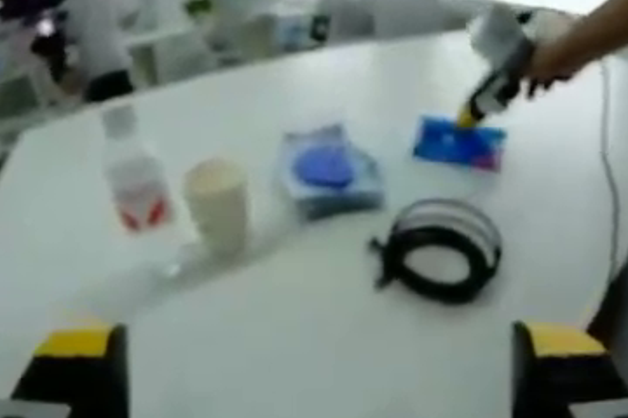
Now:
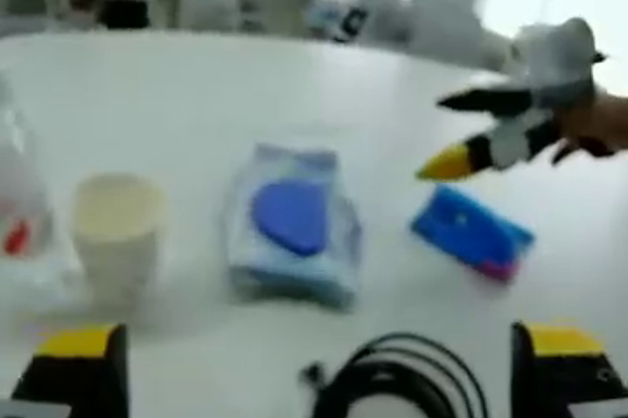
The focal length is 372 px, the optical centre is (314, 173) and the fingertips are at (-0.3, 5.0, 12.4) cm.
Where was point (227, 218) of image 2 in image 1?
[281, 180]
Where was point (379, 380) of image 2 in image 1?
[421, 237]
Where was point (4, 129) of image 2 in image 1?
[138, 142]
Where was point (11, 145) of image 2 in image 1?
[144, 152]
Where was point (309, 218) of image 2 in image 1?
[337, 165]
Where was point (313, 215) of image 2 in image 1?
[339, 162]
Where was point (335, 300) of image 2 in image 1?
[372, 203]
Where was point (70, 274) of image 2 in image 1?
[187, 242]
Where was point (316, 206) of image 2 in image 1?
[339, 157]
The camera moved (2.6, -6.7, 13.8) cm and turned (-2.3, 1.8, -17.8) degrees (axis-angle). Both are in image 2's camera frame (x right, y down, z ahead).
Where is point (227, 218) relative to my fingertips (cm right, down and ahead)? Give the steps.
Match in image 1: (281, 180)
Lens distortion: small
With the camera's turn undone = (281, 180) rotated by (2.3, -1.8, 17.8) degrees = (271, 153)
Shift in y = 153 - 218 = -65 px
Pixels from centre = 153 - 173 = -20 px
Depth = (focal length · move down - pixels from centre · move ahead) / shift = (372 · (-6.7) - (-20) · 13.8) / (-65) = (-2492.4 - (-276)) / (-65) = -2216.4 / (-65) = 34.1 cm
Right of the camera ≈ -8.1 cm
Down from the camera ≈ 4.2 cm
Offset = (right, down, depth) - fingertips = (-8.1, 4.2, 34.1) - (-0.3, 5.0, 12.4) = (-7.8, -0.8, 21.7) cm
Between the fingers? no
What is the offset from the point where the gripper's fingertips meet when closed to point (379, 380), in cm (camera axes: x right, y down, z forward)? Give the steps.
Match in image 1: (421, 237)
Lens distortion: too large to triangulate
Estimated depth ≈ 22.6 cm
Right of the camera ≈ 4.5 cm
Down from the camera ≈ 14.4 cm
Offset = (right, down, depth) - fingertips = (4.5, 14.4, 22.6) - (-0.3, 5.0, 12.4) = (4.8, 9.4, 10.2) cm
Between the fingers? no
